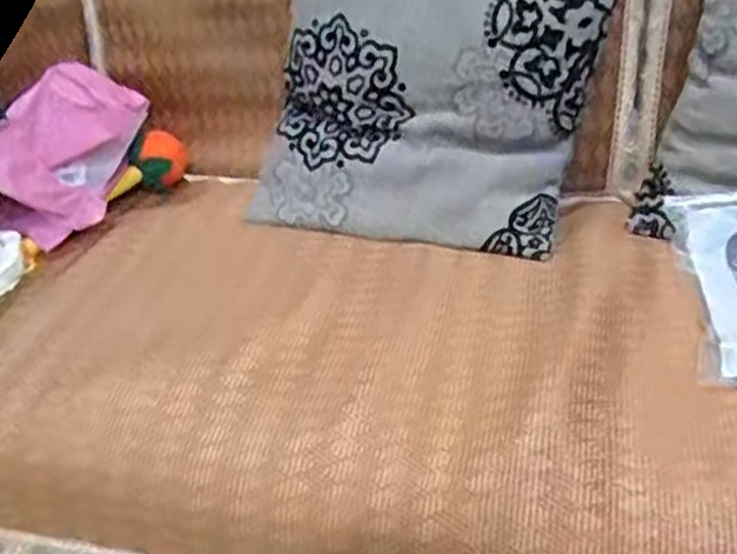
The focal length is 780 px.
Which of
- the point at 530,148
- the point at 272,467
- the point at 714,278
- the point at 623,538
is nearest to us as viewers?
the point at 623,538

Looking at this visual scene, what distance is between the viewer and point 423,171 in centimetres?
88.4

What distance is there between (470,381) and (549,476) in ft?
0.379

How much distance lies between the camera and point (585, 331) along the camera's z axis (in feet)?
2.359

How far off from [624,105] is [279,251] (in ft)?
1.403

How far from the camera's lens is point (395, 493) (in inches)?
24.19

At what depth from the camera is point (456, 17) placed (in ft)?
2.717

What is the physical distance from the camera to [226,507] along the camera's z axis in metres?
0.639

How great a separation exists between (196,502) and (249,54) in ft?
2.011

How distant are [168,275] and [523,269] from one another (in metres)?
0.387

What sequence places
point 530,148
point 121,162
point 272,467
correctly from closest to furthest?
point 272,467, point 530,148, point 121,162

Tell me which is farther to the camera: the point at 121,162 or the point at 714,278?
the point at 121,162

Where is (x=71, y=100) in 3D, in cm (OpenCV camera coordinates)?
(-35.7, -21.1, 94.7)

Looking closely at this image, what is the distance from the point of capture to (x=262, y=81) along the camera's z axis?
41.00 inches

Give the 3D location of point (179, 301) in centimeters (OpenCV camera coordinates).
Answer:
(-20.0, 2.6, 83.1)

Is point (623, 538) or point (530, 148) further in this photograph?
point (530, 148)

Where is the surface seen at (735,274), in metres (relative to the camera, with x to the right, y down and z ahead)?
(0.365, -0.002, 0.778)

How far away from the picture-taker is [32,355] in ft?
2.584

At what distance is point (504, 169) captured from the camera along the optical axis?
0.883m

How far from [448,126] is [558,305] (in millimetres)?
242

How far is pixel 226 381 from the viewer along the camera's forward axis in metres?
0.717

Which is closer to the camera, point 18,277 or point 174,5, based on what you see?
point 18,277

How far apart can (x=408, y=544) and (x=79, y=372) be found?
0.367 m
